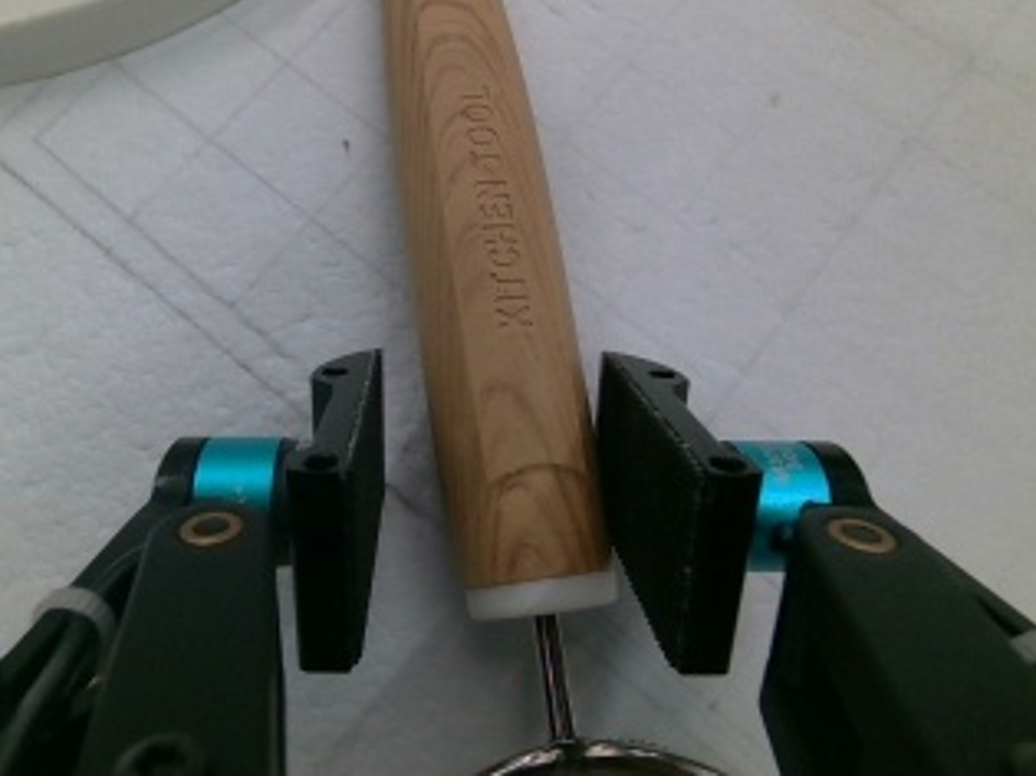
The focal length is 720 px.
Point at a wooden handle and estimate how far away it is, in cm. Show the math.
Pixel: (504, 376)
Edge pixels: (416, 291), (563, 270)
Apparent size = sqrt((563 - 416)^2 + (291 - 270)^2) = 148 px
Actual size: about 2.1 cm
Distance = focal length * actual size / apparent size = 720 * 2.1 / 148 = 10.2 cm
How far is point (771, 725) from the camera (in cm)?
7.1
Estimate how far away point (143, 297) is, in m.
0.120
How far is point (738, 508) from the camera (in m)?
0.068
